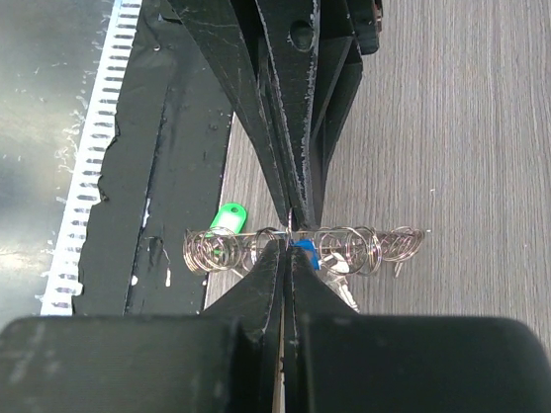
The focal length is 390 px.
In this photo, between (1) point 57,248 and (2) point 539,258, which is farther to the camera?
(1) point 57,248

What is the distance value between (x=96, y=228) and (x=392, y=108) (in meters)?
0.269

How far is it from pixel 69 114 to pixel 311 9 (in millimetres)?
303

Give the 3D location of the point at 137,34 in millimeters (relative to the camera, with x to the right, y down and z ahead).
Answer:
(-126, -158, 358)

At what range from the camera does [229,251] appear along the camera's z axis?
0.625 feet

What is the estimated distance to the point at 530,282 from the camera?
0.294 meters

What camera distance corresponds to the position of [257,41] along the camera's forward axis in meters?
0.129

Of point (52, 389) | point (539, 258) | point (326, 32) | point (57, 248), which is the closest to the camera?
point (52, 389)

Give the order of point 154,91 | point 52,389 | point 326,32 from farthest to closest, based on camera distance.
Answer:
point 154,91
point 326,32
point 52,389

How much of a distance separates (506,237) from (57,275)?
14.27 inches

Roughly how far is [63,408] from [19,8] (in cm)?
45.5

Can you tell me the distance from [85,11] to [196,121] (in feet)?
0.515

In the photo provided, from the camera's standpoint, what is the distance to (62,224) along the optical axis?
324 millimetres

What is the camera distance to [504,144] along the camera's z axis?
1.048ft

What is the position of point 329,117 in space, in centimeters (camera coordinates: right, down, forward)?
(2.4, -4.0, 17.2)

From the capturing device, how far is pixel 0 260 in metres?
0.321

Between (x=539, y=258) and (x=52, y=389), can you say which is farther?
(x=539, y=258)

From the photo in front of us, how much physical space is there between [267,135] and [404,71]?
24.8 centimetres

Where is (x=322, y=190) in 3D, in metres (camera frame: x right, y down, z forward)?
(0.021, -0.007, 0.171)

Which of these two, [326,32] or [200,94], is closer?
[326,32]

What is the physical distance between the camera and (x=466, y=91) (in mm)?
332

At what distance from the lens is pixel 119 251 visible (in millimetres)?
316

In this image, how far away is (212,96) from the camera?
342 mm
